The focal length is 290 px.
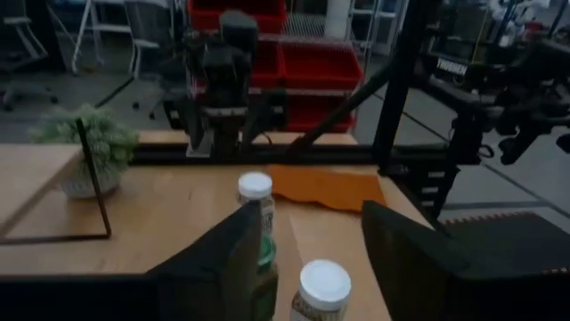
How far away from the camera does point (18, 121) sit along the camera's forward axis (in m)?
2.40

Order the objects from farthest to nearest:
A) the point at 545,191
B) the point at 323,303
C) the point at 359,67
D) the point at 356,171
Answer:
the point at 545,191 → the point at 359,67 → the point at 356,171 → the point at 323,303

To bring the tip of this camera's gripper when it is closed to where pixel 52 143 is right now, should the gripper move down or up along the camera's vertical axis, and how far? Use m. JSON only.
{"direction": "up", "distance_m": 0.049}

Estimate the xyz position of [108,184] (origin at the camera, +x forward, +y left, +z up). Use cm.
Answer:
(47.9, 29.9, -3.5)

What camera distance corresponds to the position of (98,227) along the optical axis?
1.405 ft

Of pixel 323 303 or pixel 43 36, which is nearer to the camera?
pixel 323 303

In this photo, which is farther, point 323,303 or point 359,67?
point 359,67

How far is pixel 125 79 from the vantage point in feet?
12.42

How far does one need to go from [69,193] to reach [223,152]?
0.901 feet

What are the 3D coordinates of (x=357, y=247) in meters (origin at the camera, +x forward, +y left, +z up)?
(0.438, -0.107, -0.128)

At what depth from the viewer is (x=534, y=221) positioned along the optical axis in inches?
68.44

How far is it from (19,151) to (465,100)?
83.3cm

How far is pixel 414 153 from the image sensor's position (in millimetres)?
714

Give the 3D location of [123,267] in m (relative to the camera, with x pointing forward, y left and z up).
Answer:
(0.369, 0.211, -0.134)

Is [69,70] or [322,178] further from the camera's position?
[69,70]

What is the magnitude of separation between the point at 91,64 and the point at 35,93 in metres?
1.29

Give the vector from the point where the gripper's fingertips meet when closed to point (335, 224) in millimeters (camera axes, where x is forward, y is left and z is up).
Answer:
(374, -71, -83)

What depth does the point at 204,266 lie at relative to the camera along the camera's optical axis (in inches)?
2.38

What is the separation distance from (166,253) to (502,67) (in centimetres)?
76.4

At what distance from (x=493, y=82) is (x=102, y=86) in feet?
13.04

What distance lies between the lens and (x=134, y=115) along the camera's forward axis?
2.82m

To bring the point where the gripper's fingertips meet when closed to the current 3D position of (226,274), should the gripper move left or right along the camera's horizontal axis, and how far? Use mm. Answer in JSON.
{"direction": "left", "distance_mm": 23}

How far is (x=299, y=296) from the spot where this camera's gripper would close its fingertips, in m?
0.17

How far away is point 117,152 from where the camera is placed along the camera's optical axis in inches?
17.99

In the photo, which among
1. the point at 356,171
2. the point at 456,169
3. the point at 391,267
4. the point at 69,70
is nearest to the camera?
the point at 391,267

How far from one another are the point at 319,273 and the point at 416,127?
3218 millimetres

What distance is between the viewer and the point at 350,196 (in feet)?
1.78
